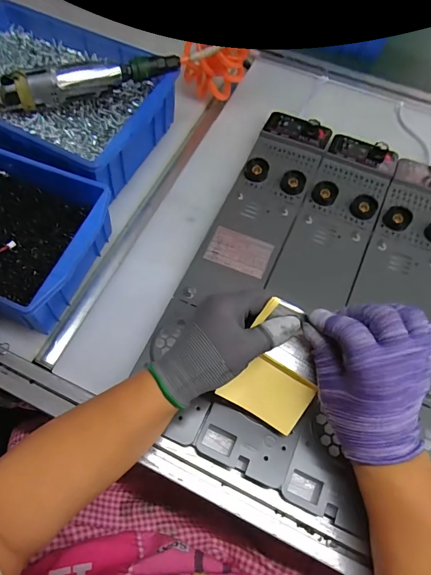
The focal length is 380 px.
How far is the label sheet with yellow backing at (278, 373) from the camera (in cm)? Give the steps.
Opposite edges: (303, 312), (249, 414)
Actual span ≈ 11.0 cm
Span in the image = √((303 − 249)² + (414 − 312)²) = 115 px
Depth = focal length × actual span ÷ span in the image = 380 × 11.0 ÷ 115 = 36.3 cm
